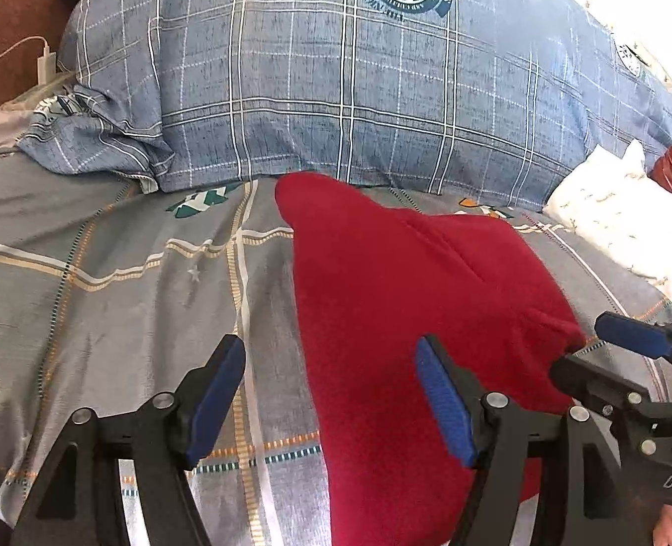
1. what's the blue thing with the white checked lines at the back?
It looks like a pillow in a plaid cover.
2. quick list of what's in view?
A red cloth item, a blue plaid pillow, a grey patterned sheet, a cream cloth and black gripper fingers with blue pads.
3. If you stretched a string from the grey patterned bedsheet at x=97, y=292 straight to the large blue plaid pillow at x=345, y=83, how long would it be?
14.8in
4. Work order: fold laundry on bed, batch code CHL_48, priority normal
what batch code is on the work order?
The batch code is CHL_48.
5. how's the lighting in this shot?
Bright, washed out at top right
